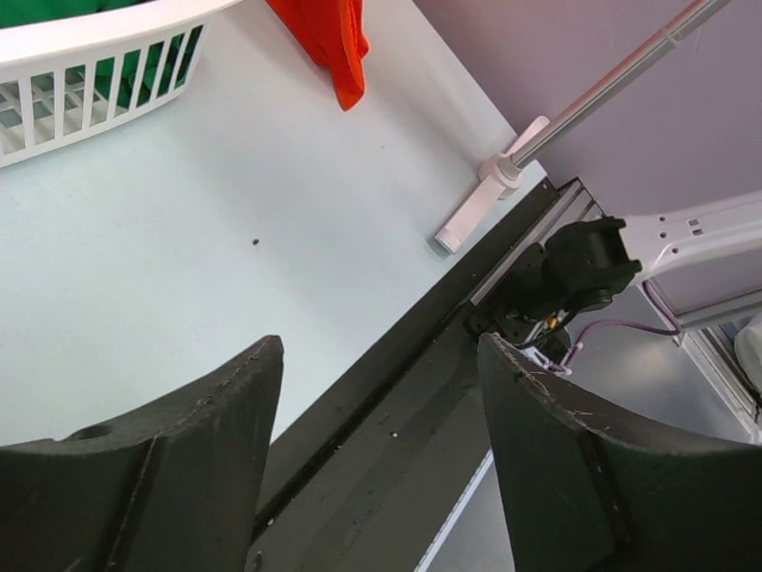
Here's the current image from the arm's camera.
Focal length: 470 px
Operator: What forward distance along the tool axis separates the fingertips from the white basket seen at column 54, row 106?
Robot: Close to 20.4 centimetres.
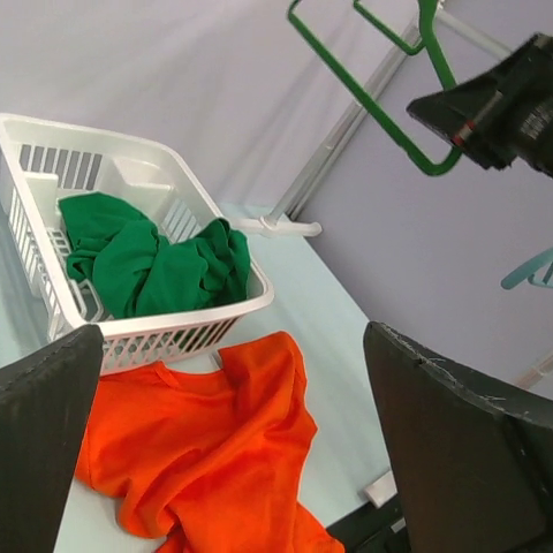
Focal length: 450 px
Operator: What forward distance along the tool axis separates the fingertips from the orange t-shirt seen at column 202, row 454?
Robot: Close to 9.8 centimetres.
